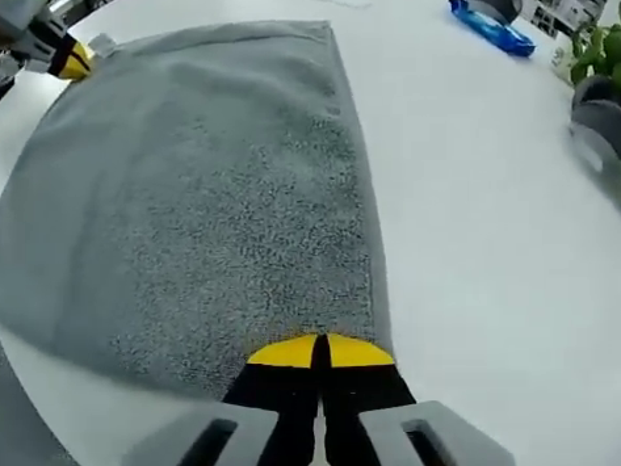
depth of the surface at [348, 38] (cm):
24.7
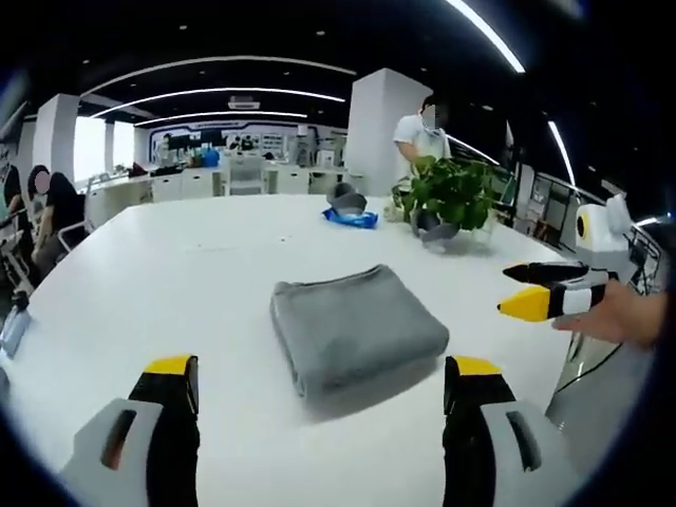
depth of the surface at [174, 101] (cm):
378.5
